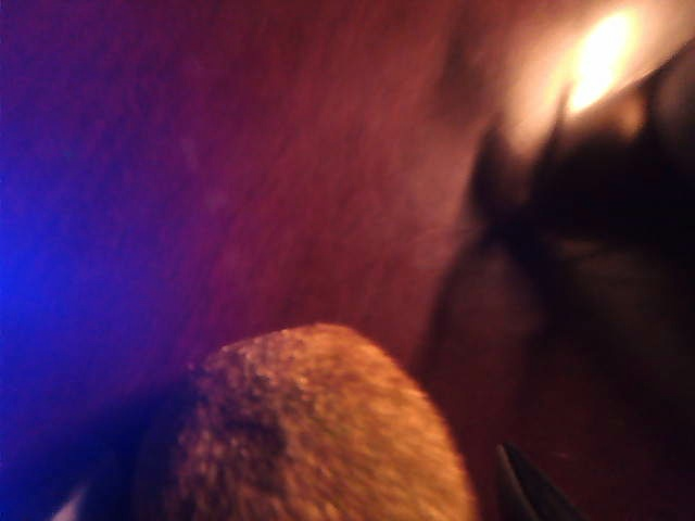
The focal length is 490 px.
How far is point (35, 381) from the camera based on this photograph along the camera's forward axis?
11.5cm

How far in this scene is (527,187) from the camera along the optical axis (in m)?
0.16

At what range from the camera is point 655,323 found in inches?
6.41

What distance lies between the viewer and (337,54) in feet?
0.50

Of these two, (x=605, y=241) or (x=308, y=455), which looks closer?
(x=308, y=455)

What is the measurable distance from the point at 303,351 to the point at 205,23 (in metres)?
0.10

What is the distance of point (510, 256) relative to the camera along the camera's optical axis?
6.06 inches

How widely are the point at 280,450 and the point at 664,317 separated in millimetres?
137

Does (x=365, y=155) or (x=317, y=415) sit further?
(x=365, y=155)

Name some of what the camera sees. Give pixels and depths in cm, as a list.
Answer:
- kiwi (315, 429): 9.9 cm

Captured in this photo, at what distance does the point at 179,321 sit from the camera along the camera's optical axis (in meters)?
0.13

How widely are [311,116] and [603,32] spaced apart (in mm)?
116

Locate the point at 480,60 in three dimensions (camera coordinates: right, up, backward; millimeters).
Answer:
(42, 66, -165)

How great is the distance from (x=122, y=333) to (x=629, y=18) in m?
0.20

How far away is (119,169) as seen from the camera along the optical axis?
0.13 m

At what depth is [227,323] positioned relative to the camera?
0.13 meters

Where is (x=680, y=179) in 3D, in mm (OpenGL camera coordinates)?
(116, 28, -176)
